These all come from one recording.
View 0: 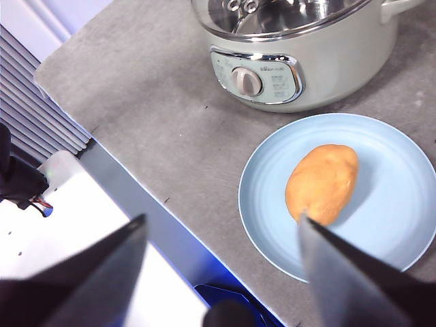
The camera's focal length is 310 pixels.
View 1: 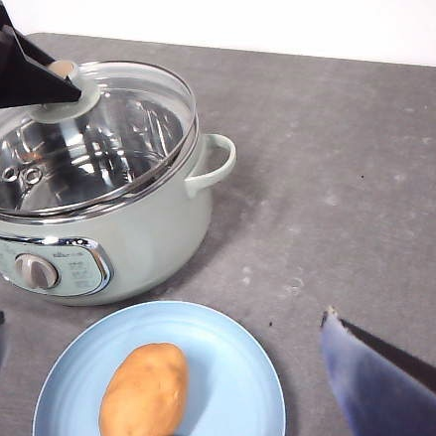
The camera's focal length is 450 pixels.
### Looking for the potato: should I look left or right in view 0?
Right

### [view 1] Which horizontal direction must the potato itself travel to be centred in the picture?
Right

